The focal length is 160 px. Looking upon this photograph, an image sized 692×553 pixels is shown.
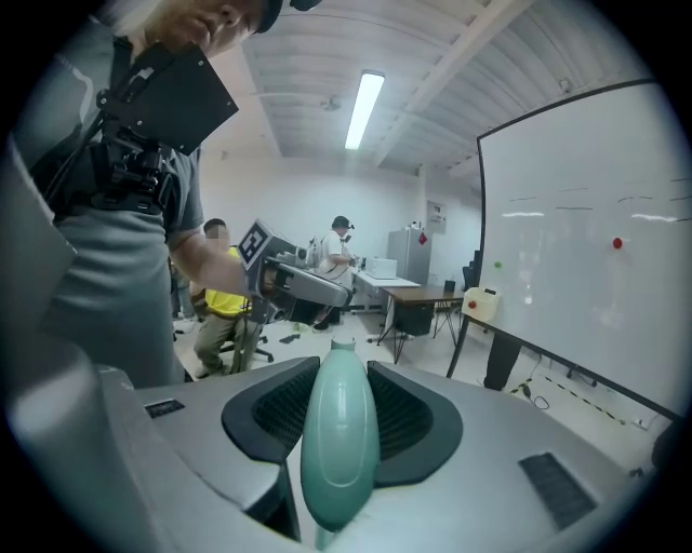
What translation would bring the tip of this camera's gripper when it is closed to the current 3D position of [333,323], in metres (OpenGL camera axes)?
(-0.155, -0.868, -2.879)

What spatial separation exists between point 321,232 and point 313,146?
1929mm

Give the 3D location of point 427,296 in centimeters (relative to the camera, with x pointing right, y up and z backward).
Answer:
(93.9, -24.4, -167.3)

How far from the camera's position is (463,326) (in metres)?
0.823

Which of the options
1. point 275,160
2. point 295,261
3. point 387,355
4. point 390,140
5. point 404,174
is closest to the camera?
point 295,261

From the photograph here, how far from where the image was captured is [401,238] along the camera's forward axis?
3011mm

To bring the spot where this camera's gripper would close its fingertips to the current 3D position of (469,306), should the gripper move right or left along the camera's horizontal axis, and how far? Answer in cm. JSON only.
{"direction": "right", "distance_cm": 60.7}

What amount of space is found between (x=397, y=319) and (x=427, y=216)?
2464 millimetres

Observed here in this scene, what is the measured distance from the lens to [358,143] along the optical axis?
213.9 cm

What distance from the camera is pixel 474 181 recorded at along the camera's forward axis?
334.7 centimetres

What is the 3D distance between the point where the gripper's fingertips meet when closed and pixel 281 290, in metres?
0.170

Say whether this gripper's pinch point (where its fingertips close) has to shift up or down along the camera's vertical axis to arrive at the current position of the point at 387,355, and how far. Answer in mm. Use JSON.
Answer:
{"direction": "down", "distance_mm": 1037}

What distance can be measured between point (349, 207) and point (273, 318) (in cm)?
343.9

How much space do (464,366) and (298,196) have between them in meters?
4.064

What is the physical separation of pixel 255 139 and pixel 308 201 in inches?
71.24

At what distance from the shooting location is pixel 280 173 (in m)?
3.075

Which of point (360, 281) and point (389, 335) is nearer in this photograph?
point (389, 335)

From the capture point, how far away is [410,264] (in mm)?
2906

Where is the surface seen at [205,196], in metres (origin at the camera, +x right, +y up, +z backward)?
(-3.114, 1.795, -2.892)

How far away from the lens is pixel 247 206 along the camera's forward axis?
10.078ft

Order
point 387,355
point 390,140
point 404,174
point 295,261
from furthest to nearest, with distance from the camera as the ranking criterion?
point 404,174, point 390,140, point 387,355, point 295,261

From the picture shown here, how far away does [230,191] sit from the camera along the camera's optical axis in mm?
2976

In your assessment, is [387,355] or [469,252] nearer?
[387,355]

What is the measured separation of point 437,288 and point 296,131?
12.040 feet

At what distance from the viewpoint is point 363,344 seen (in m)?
2.312

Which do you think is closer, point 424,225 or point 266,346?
point 266,346

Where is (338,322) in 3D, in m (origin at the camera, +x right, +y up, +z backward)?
(-0.062, -0.920, -3.051)
